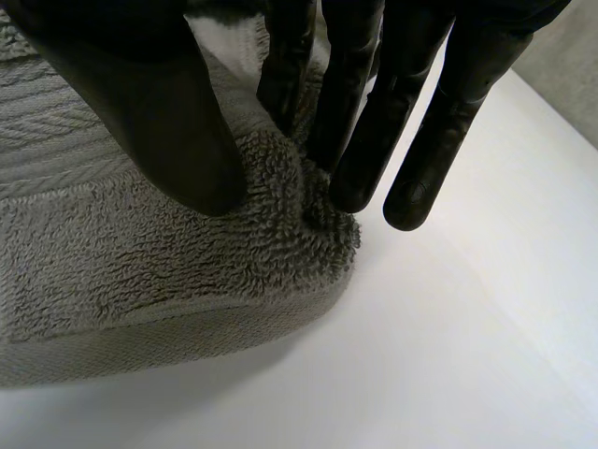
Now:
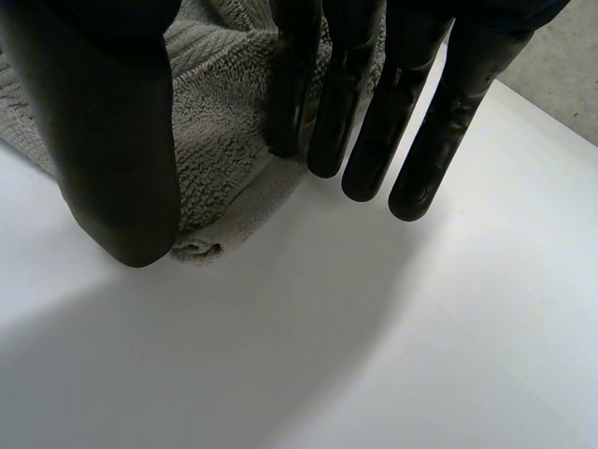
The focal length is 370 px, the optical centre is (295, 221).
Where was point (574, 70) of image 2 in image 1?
out of view
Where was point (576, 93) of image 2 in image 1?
out of view
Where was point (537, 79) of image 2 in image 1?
out of view
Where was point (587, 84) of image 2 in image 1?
out of view
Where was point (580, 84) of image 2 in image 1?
out of view
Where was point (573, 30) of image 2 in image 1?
out of view
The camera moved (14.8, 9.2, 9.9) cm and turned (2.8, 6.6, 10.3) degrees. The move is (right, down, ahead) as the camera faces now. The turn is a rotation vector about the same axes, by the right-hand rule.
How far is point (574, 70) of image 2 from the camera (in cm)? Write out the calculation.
In image 1: out of view, so can't triangulate
Estimated depth: about 50.1 cm
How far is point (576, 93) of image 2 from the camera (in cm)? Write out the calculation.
In image 1: out of view, so can't triangulate
Estimated depth: about 50.7 cm
